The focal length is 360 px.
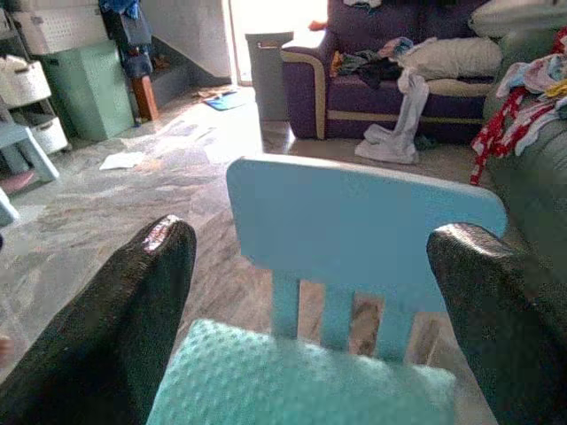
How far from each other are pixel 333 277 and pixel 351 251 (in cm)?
5.5

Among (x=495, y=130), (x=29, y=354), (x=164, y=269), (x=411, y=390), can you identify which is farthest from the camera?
(x=495, y=130)

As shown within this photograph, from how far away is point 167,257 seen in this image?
0.081m

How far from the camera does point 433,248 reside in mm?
100

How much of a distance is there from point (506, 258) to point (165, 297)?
2.84 inches

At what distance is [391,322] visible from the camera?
1.767 ft

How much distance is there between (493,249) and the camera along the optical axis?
0.261 feet

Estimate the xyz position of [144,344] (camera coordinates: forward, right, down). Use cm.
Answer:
(6.8, -2.7, 2.5)

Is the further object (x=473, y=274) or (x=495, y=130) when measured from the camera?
(x=495, y=130)

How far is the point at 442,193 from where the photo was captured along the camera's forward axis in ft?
1.364

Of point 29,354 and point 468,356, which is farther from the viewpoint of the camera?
point 468,356

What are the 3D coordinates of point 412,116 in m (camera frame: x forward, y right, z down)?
(1.782, 0.623, -0.471)

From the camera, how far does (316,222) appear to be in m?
0.496

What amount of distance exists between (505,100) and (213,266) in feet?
4.087

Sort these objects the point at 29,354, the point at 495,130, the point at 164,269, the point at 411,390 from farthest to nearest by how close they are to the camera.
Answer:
the point at 495,130 > the point at 411,390 > the point at 164,269 > the point at 29,354

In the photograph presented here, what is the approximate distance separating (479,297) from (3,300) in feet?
4.872

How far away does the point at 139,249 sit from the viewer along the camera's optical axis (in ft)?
0.261

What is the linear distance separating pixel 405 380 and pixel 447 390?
0.195 feet

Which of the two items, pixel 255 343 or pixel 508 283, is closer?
pixel 508 283

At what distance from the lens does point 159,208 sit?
1.576 metres

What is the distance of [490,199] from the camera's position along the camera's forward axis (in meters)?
0.400

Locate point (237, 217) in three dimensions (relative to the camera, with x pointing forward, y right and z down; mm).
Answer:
(545, -73, 9)

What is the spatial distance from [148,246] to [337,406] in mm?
484
